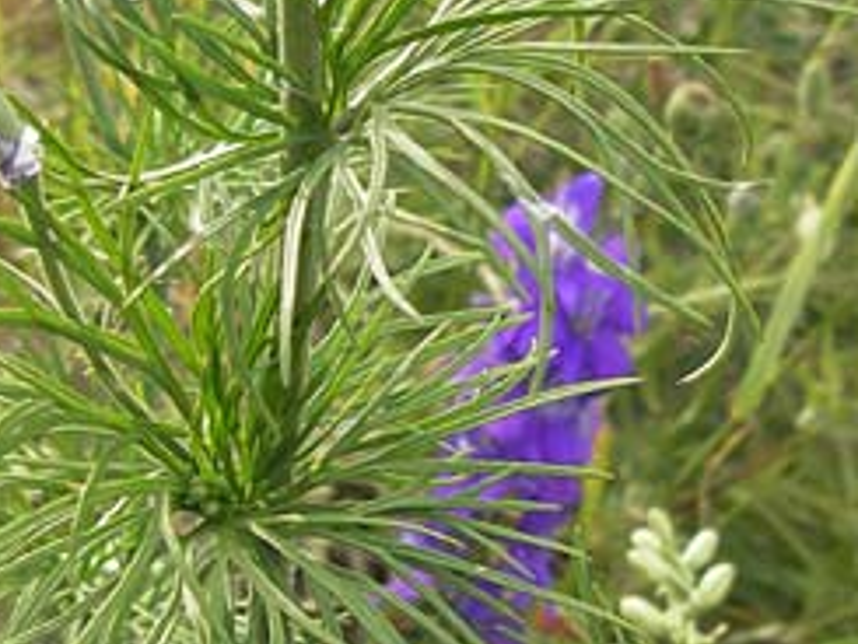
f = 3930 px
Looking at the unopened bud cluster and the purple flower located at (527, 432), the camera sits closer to the unopened bud cluster.
